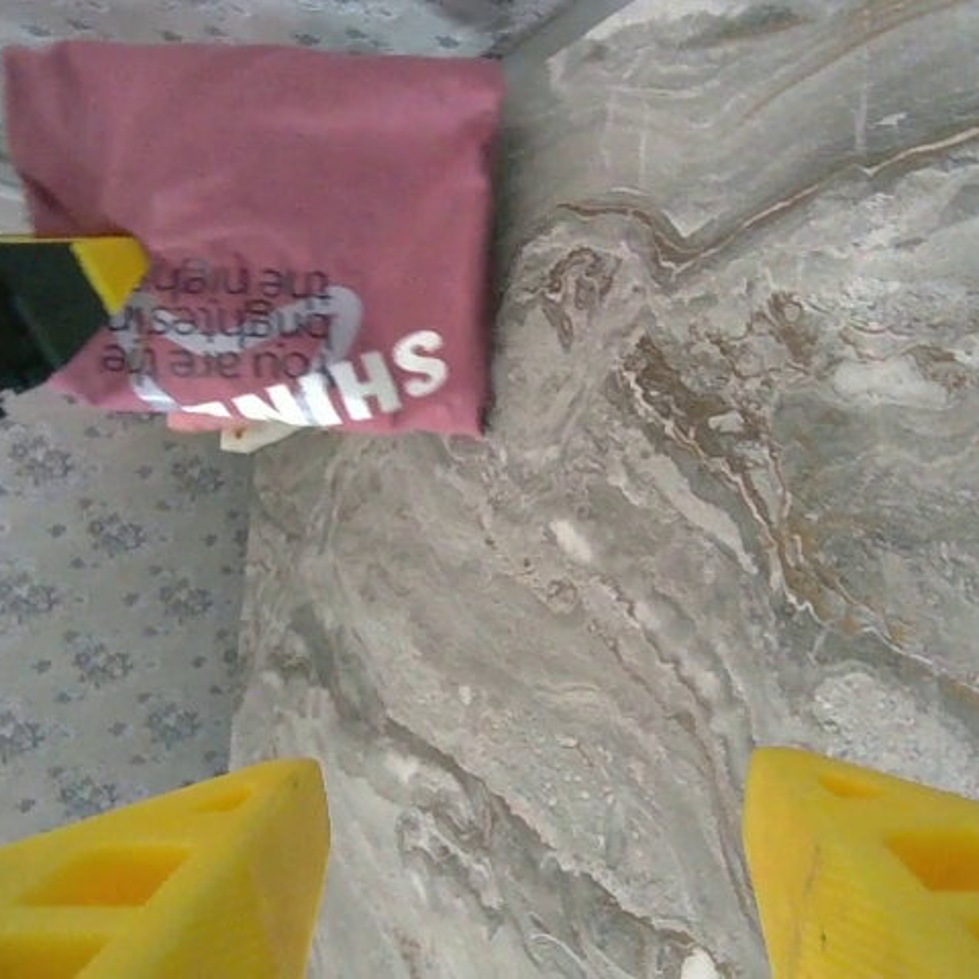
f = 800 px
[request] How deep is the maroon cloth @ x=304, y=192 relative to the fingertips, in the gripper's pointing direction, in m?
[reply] 0.344 m.
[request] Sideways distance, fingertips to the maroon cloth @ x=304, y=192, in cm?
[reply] 10.8 cm left.
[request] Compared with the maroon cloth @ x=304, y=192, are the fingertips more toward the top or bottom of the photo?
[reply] Bottom.
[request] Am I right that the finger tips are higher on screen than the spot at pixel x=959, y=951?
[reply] Yes.
